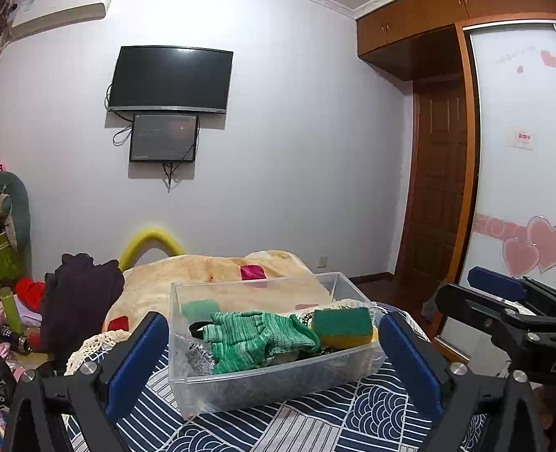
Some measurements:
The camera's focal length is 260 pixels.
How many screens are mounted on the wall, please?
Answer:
There are two screens mounted on the wall.
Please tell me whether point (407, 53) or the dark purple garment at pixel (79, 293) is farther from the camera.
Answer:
Point (407, 53).
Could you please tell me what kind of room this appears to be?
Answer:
A bedroom
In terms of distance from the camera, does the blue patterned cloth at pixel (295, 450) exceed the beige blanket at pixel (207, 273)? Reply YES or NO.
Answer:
NO.
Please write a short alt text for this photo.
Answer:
A robot gripper's blue-padded fingers frame a clear plastic bin of cloths and sponge-like items on a patterned bedspread.
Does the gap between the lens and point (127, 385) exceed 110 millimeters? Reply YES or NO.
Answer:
NO.
